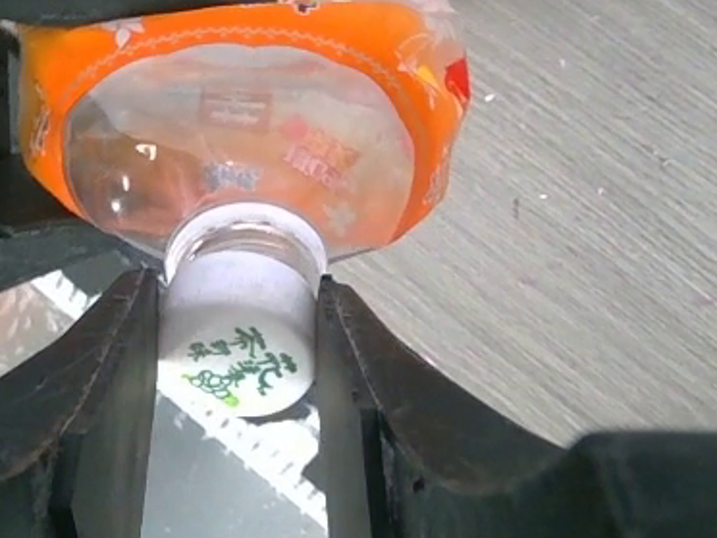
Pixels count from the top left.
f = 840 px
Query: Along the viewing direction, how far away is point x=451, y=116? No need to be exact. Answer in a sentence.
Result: That's 20 centimeters.
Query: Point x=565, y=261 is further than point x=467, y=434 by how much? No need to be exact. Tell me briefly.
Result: 31 centimeters behind.
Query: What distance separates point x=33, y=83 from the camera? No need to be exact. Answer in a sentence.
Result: Point x=33, y=83 sits about 18 centimeters away.
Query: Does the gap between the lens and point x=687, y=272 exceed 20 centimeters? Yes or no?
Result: Yes
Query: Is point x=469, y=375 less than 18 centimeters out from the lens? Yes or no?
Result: No
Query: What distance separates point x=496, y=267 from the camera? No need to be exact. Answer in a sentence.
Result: It's 40 centimeters away.
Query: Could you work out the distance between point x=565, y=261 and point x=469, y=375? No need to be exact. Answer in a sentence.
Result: They're about 8 centimeters apart.
